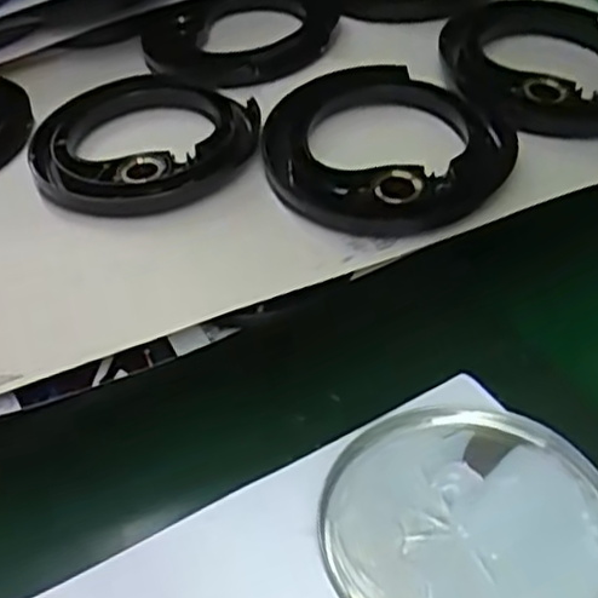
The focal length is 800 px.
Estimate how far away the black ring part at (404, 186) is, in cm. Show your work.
Edge pixels: (261, 151), (518, 151)
True size ≈ 14.1 cm
Size in pixels = 518 - 261 = 257 px
Distance from the camera = focal length * true size / size in pixels = 800 * 14.1 / 257 = 43.9 cm
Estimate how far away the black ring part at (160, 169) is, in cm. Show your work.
Edge pixels: (30, 168), (261, 122)
True size ≈ 13.7 cm
Size in pixels = sqrt((261 - 30)^2 + (168 - 122)^2) = 236 px
Distance from the camera = focal length * true size / size in pixels = 800 * 13.7 / 236 = 46.4 cm
